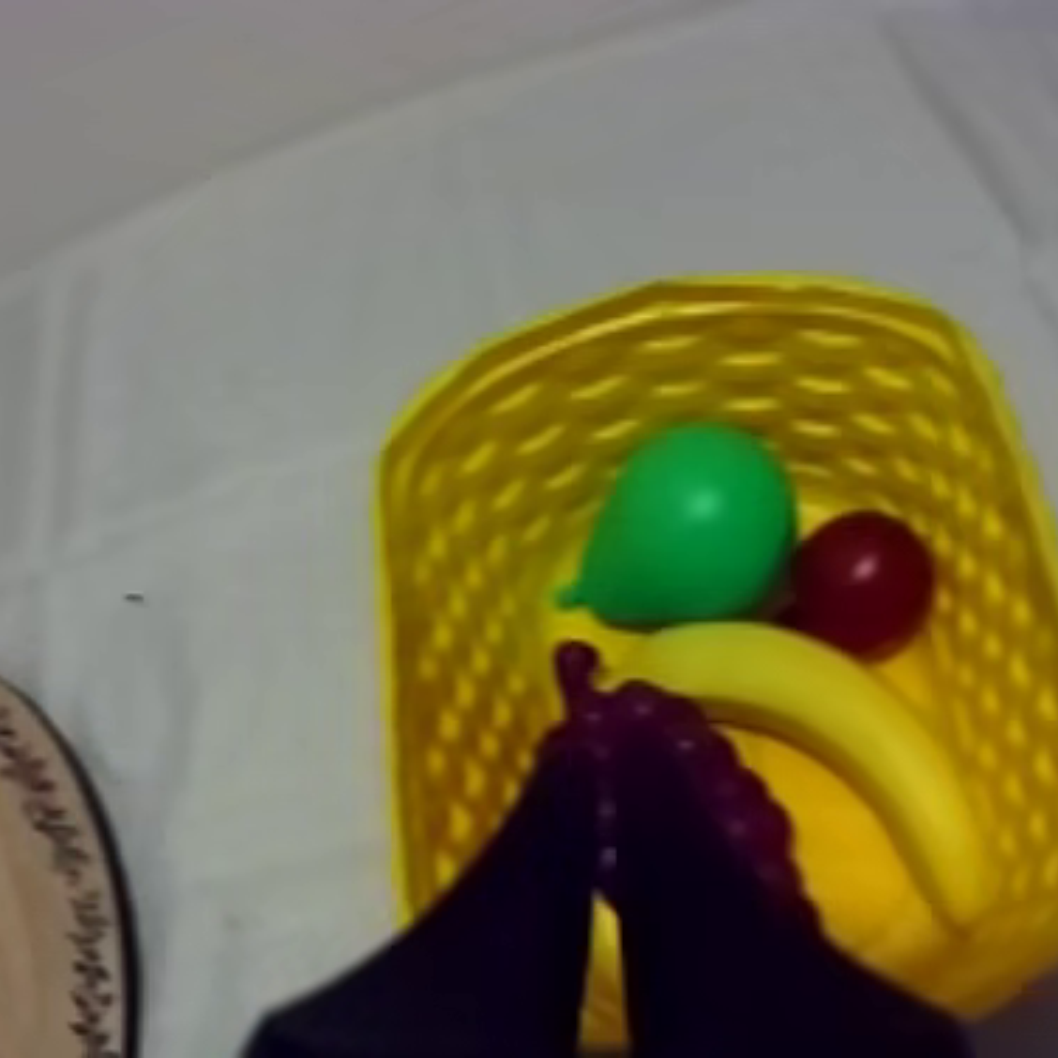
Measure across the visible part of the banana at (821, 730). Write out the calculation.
Real span ≈ 12.4 cm
Endpoints: (681, 626), (992, 858)
Apparent span = √((992 - 681)² + (858 - 626)²) = 388 px
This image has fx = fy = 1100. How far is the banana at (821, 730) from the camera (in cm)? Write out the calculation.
Distance = focal length × real span / apparent span = 1100 × 12.4 / 388 = 35.2 cm
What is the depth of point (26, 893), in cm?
36.6
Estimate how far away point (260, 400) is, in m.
0.476
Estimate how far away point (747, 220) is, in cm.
48.4
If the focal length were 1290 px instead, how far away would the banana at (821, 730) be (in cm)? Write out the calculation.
Distance = focal length × real span / apparent span = 1290 × 12.4 / 388 = 41.2 cm
